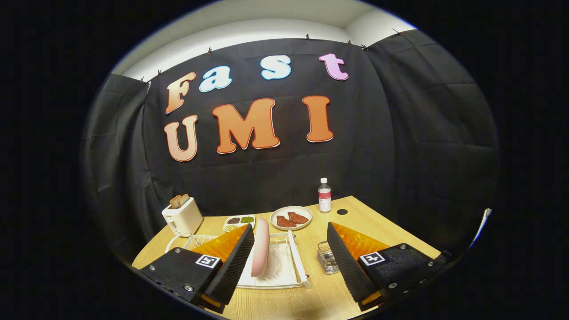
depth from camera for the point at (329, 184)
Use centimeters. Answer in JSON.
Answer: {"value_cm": 80.8}
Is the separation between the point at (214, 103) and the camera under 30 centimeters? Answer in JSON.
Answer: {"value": false}
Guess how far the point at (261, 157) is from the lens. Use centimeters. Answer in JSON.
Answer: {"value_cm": 74.3}
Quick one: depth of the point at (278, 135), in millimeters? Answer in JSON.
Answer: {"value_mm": 729}
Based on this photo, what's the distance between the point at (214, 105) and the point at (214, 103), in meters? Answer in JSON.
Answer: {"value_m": 0.009}
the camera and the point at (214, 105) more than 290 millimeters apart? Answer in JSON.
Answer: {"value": true}
